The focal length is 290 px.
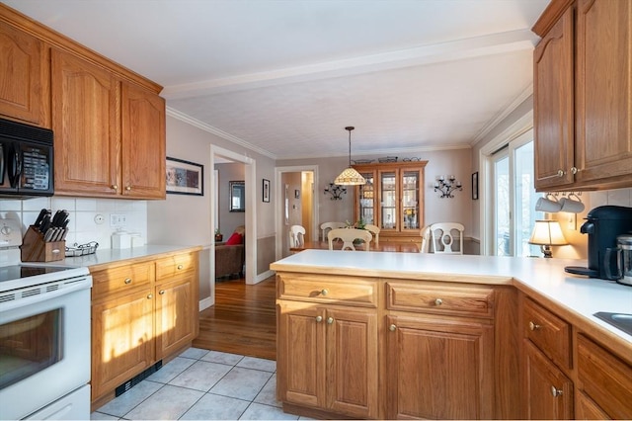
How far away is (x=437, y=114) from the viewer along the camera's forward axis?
3252 mm

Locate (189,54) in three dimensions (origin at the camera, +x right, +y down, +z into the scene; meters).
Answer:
(-0.89, -1.09, 2.04)

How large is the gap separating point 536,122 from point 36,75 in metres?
2.99

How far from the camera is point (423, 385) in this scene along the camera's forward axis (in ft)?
4.83

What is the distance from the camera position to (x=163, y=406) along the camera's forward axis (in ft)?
5.97

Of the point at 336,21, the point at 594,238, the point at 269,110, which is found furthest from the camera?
the point at 269,110

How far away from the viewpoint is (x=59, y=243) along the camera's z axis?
1.88m

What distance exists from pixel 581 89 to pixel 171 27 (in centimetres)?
215

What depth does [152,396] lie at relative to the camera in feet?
6.31

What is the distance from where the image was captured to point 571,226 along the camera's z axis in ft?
6.57

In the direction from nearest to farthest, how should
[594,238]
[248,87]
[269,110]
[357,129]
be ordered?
[594,238], [248,87], [269,110], [357,129]

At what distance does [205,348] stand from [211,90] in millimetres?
2267

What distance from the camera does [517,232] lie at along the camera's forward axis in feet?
10.2

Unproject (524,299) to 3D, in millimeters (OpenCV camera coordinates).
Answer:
(932, 399, 1303)

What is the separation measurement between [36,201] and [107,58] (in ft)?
3.64

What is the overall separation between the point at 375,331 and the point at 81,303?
157cm

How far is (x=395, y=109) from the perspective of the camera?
121 inches

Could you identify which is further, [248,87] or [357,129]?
[357,129]

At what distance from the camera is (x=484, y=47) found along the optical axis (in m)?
1.85

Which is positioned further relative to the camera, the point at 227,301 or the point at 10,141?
the point at 227,301

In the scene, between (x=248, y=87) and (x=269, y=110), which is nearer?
(x=248, y=87)

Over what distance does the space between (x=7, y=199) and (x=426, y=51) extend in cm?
281

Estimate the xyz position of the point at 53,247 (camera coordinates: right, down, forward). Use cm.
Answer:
(-166, 23, 185)
